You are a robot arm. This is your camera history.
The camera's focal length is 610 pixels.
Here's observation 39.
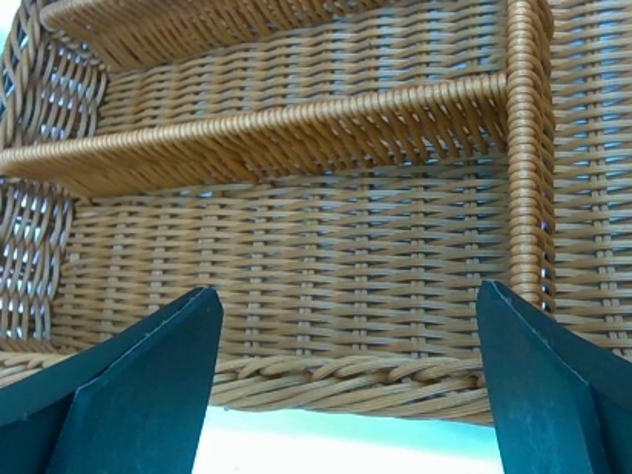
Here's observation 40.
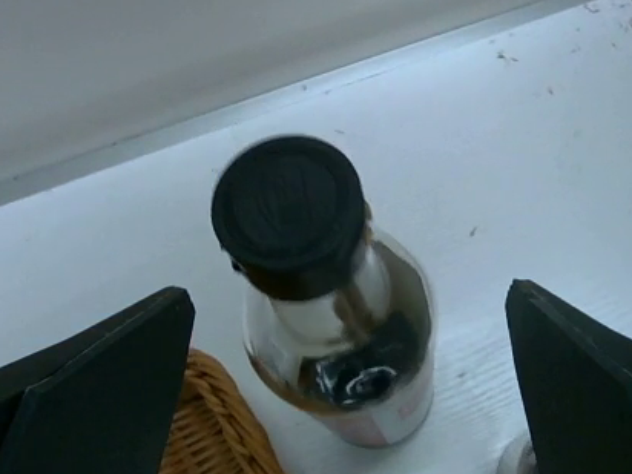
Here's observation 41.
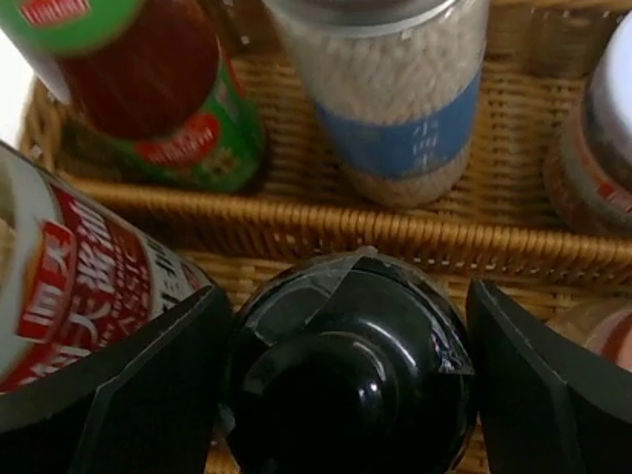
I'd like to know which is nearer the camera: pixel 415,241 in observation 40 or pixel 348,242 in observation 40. Pixel 348,242 in observation 40, I think.
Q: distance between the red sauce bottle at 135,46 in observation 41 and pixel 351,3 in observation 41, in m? 0.067 meters or so.
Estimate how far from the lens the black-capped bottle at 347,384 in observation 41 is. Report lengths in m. It's about 0.102 meters away.
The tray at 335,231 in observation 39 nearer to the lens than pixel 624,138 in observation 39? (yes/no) no
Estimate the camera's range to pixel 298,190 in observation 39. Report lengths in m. The depth is 0.277 meters.
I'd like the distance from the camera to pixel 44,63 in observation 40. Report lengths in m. 0.386 meters or so.
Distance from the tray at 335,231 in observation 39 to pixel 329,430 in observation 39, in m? The distance is about 0.083 meters.
